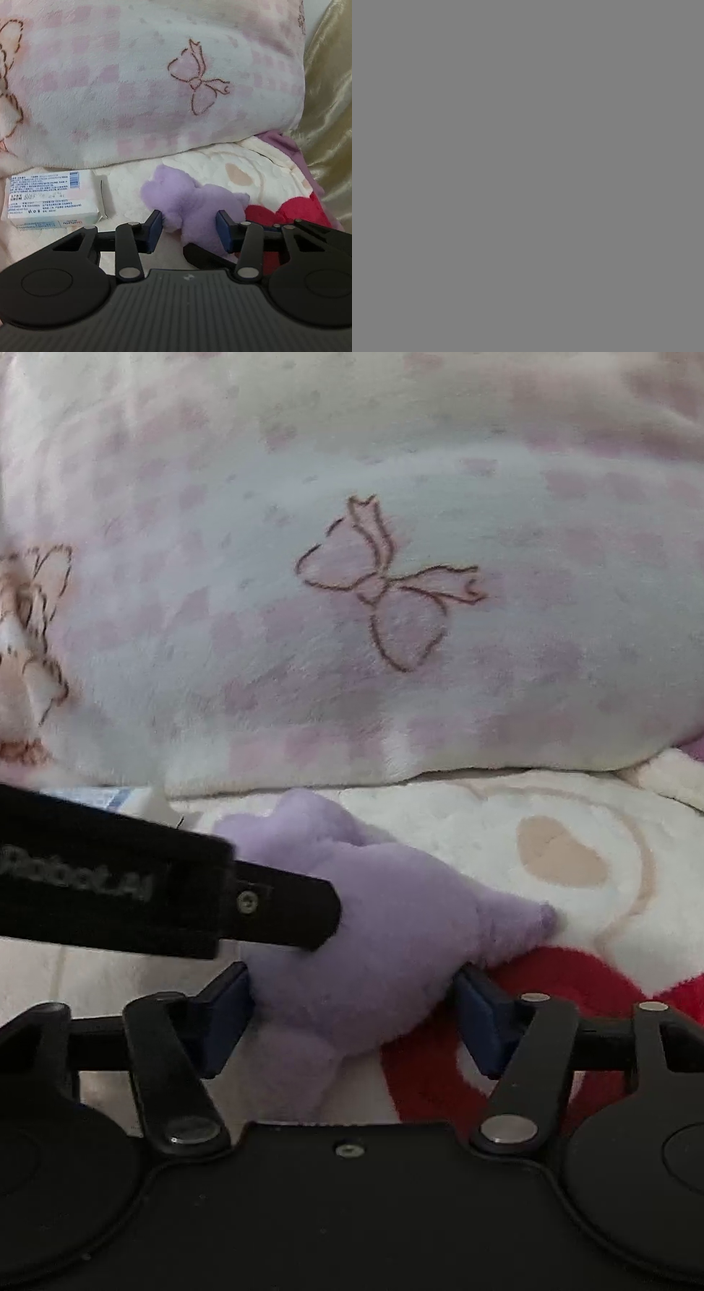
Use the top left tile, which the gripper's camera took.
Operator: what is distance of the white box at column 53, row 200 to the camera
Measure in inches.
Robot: 5
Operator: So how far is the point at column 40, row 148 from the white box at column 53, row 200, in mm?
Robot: 48
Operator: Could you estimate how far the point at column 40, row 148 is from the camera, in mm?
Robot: 144
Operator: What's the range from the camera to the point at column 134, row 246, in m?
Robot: 0.08
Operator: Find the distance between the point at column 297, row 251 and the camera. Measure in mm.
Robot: 67
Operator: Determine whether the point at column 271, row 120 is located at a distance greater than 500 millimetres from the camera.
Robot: no
